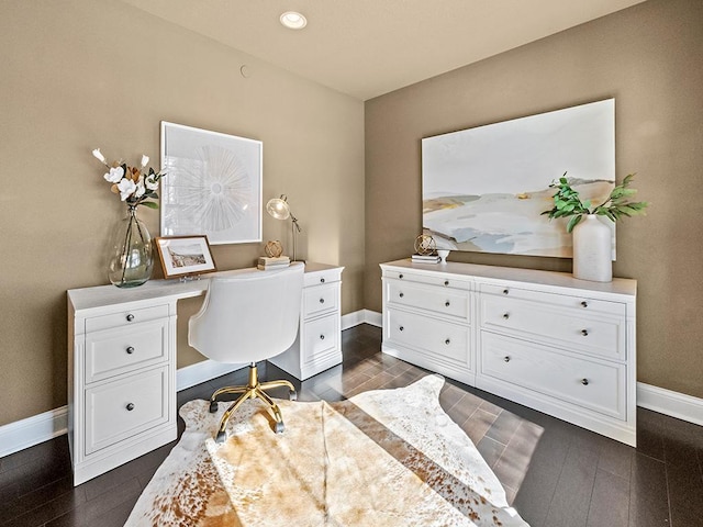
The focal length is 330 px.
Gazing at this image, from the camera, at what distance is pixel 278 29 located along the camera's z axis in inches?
98.8

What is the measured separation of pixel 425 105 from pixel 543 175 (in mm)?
1441

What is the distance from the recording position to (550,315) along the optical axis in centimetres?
220

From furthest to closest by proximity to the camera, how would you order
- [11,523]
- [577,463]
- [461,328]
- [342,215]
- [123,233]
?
1. [342,215]
2. [461,328]
3. [123,233]
4. [577,463]
5. [11,523]

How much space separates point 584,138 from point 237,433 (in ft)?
10.3

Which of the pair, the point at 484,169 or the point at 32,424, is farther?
the point at 484,169

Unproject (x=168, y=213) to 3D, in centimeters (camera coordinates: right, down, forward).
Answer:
(-135, -37, 246)

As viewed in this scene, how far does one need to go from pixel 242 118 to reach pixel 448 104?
6.48 feet

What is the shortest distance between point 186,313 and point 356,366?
4.82 feet

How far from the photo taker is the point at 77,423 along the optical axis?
5.39 ft

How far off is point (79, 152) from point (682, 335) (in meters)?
4.03

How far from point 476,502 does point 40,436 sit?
8.00 feet

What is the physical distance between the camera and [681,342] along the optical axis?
7.17 ft

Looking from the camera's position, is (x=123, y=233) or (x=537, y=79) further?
(x=537, y=79)

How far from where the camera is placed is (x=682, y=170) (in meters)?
2.14

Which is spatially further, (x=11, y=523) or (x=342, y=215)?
(x=342, y=215)

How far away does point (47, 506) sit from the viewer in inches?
59.1

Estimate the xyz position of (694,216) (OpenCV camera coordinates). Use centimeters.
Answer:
(218, -30, 211)

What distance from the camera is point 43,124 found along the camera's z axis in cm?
194

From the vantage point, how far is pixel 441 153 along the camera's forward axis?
131 inches

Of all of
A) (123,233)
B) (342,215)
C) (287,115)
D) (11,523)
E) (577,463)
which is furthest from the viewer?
(342,215)

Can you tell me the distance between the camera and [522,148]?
9.16ft

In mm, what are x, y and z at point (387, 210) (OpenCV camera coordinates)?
(418, -624, 3902)
